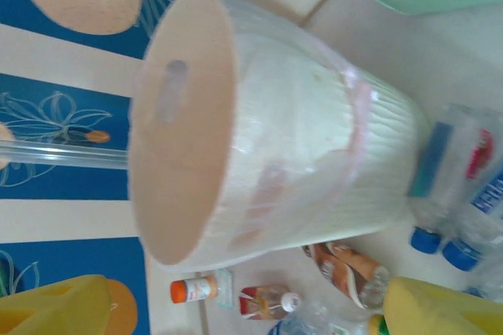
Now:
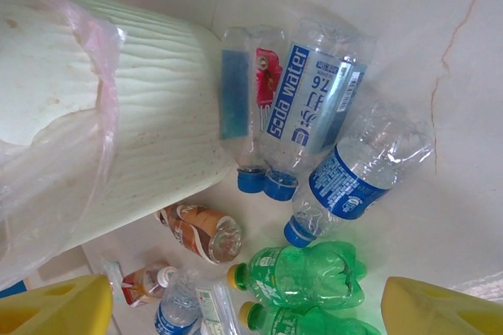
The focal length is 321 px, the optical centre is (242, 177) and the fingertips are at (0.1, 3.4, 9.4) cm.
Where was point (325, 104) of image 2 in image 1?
out of view
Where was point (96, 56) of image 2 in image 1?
[359, 110]
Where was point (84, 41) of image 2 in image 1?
[353, 97]
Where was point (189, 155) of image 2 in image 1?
[380, 203]
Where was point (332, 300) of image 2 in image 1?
out of view
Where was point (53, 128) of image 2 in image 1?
[323, 160]
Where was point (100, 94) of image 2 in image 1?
[354, 140]
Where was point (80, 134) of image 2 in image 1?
[334, 168]
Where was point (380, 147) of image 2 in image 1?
out of view
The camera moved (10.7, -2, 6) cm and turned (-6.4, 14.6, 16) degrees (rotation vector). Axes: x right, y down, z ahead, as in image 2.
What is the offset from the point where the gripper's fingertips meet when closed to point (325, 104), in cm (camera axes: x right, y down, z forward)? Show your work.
Same point in image 1: out of view, so can't triangulate
Depth by eye ~ 24.9 cm
Right of the camera = (x - centre x) * depth / focal length = (325 - 242) * 24.9 / 321 = 6.4 cm
Down from the camera = (y - centre y) * depth / focal length = (104 - 177) * 24.9 / 321 = -5.7 cm
From the fingertips = (right, down, depth) - fingertips = (6.4, -5.7, 24.9) - (0.1, 3.4, 9.4) = (6.3, -9.1, 15.5) cm
If I closed now, would that point be between the fingertips? no
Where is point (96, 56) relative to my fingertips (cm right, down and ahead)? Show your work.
Same point in image 1: (359, 110)
Lens distortion: small
Without the rotation = (359, 110) rotated by (6.4, -14.6, -16) degrees = (249, 58)
Disparity in x = 249 - 96 = 153 px
Pixels from centre = 249 - 242 = 7 px
Depth = (focal length * move right - pixels from centre * move ahead) / disparity = (321 * 10.7 - 7 * 6) / 153 = (3434.7 - 42) / 153 = 3392.7 / 153 = 22.2 cm
Right of the camera ~ -10.2 cm
Down from the camera ~ -8.5 cm
From the fingertips = (right, down, depth) - fingertips = (-10.2, -8.5, 22.2) - (0.1, 3.4, 9.4) = (-10.3, -11.9, 12.8) cm
If I closed now, would that point be between the fingertips? no
